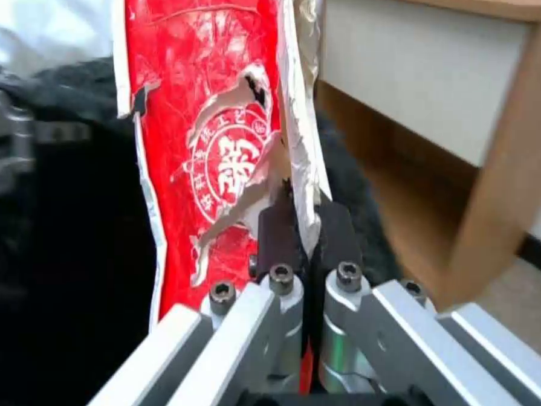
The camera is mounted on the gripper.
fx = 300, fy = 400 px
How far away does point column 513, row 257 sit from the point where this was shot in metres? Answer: 0.658
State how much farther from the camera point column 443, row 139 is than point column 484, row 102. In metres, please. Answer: 0.069
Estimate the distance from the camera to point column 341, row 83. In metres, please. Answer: 0.619
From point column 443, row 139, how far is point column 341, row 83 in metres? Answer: 0.231
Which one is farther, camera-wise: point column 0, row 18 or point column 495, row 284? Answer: point column 495, row 284
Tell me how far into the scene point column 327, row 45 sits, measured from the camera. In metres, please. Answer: 0.623
